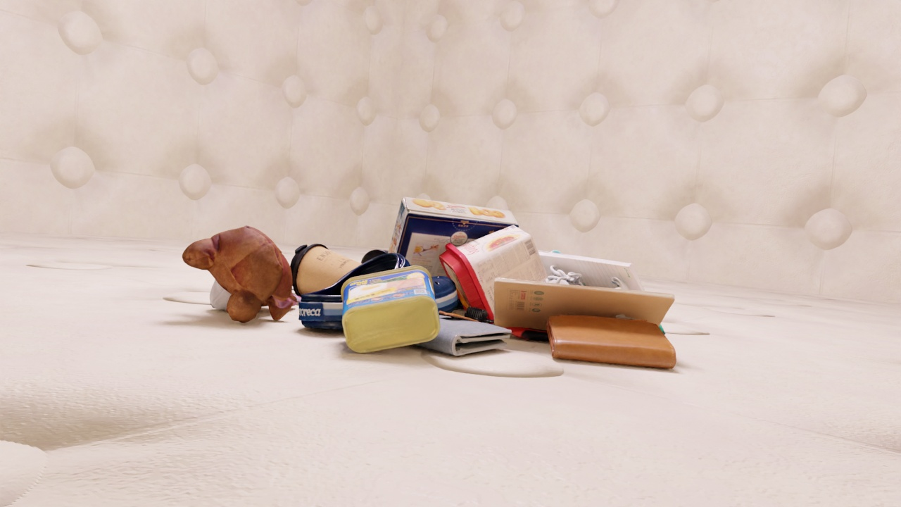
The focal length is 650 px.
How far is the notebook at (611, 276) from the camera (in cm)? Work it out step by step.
Edge pixels: (547, 278), (668, 294)
Physical size ≈ 19.0 cm
Size in the image = sqrt((668 - 547)^2 + (294 - 278)^2) = 122 px
Distance = focal length * physical size / size in the image = 650 * 19.0 / 122 = 101.2 cm
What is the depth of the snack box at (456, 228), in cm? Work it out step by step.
Edge pixels: (399, 208), (517, 224)
Physical size ≈ 18.9 cm
Size in the image = sqrt((517 - 399)^2 + (224 - 208)^2) = 119 px
Distance = focal length * physical size / size in the image = 650 * 18.9 / 119 = 103.2 cm
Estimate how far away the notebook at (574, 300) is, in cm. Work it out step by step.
Edge pixels: (494, 301), (665, 316)
Physical size ≈ 21.5 cm
Size in the image = sqrt((665 - 494)^2 + (316 - 301)^2) = 172 px
Distance = focal length * physical size / size in the image = 650 * 21.5 / 172 = 81.2 cm
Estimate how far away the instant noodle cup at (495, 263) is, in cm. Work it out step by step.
Edge pixels: (457, 291), (537, 248)
Physical size ≈ 13.2 cm
Size in the image = sqrt((537 - 457)^2 + (291 - 248)^2) = 91 px
Distance = focal length * physical size / size in the image = 650 * 13.2 / 91 = 94.3 cm
